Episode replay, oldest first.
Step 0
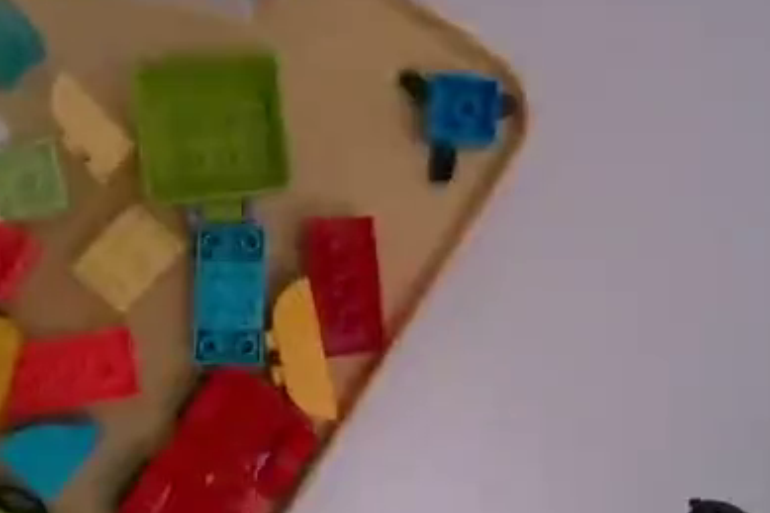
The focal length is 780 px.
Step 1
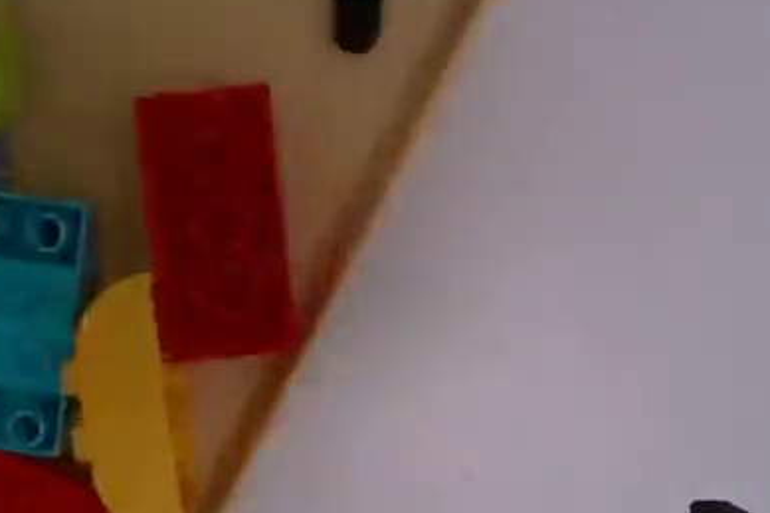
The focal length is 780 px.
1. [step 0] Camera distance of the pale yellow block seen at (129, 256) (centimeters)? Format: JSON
{"answer_cm": 35.6}
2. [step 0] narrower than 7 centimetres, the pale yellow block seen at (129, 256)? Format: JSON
{"answer": true}
